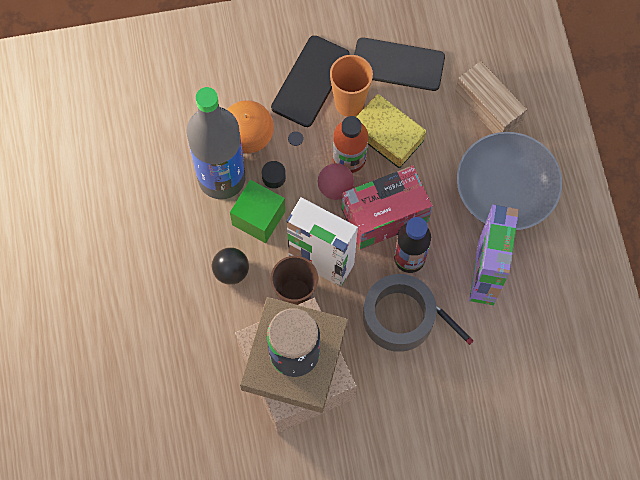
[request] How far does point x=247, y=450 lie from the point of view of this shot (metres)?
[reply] 1.91 m.
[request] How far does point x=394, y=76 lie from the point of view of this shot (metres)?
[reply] 2.10 m.
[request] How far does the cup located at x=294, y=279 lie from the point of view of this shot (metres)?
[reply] 1.99 m.
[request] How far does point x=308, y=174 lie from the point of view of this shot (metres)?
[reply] 2.05 m.
